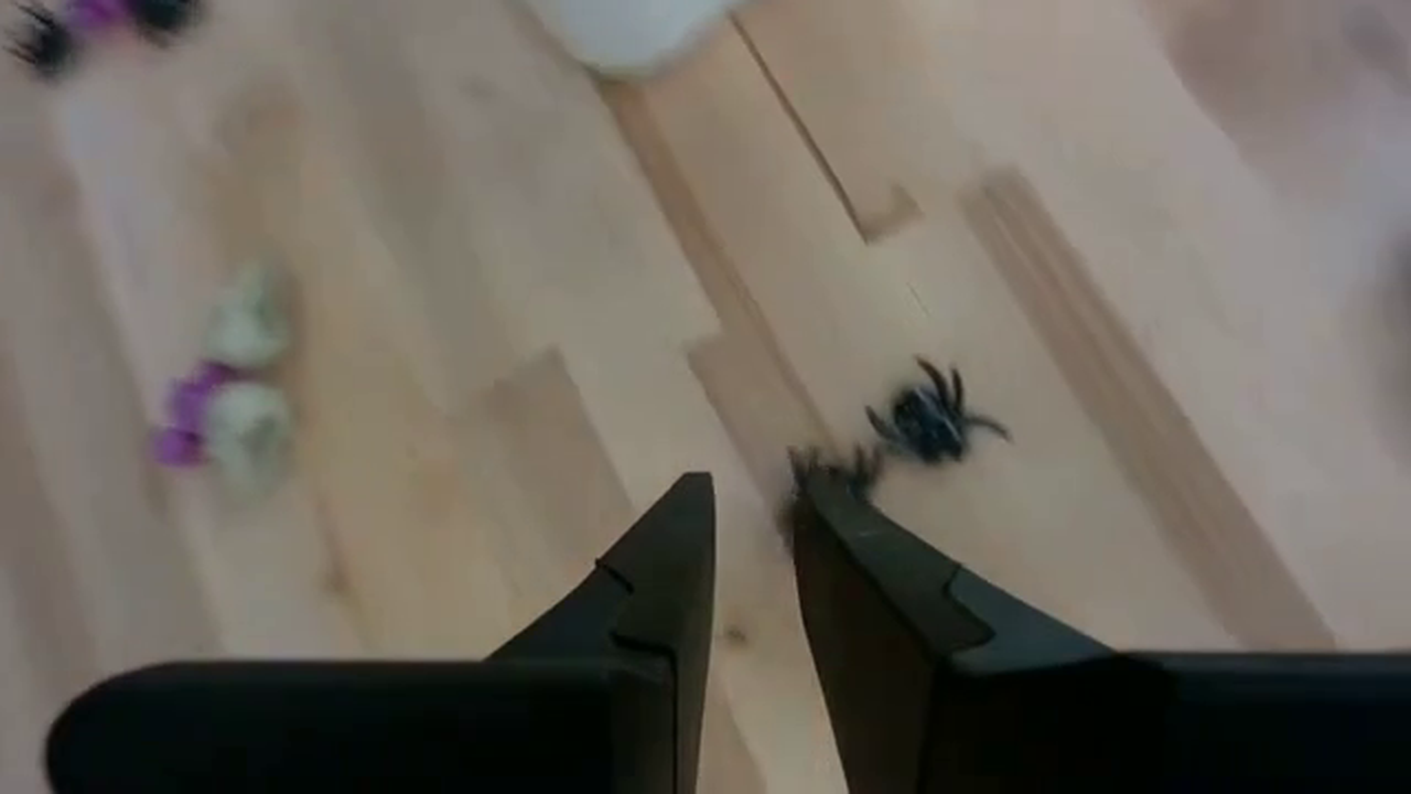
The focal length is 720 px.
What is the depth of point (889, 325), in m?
0.185
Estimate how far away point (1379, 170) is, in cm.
16.6
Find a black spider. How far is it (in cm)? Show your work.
Position in the image: (929, 428)
Opposite edges: (908, 453), (964, 397)
Size in pixels = sqrt((964 - 908)**2 + (453 - 397)**2) = 79 px
Physical size ~ 2.0 cm
Distance = focal length * physical size / size in pixels = 720 * 2.0 / 79 = 18.2 cm
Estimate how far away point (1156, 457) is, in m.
0.168
